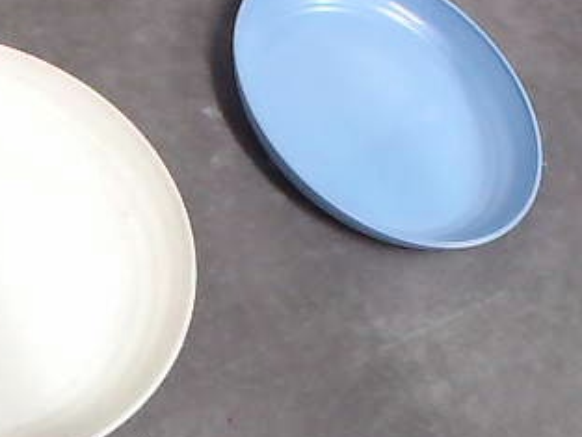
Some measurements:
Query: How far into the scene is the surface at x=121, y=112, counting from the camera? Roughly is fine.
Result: 43 cm.
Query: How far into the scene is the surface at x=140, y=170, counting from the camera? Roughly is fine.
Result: 40 cm.
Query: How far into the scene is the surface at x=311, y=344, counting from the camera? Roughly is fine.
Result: 41 cm.
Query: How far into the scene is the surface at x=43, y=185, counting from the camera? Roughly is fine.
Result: 39 cm.
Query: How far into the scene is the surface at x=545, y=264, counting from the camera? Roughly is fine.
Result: 52 cm.
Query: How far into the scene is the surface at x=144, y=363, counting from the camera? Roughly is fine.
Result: 35 cm.
